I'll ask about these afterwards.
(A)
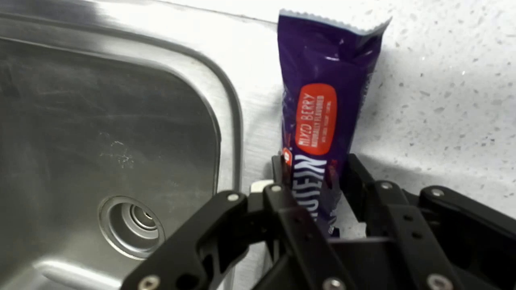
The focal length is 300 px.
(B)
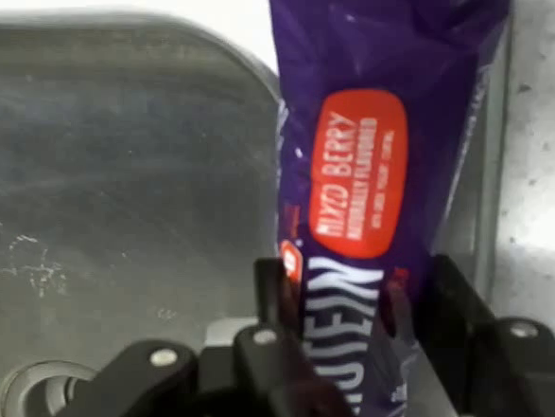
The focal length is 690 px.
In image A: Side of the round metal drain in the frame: left.
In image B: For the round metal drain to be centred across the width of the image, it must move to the right.
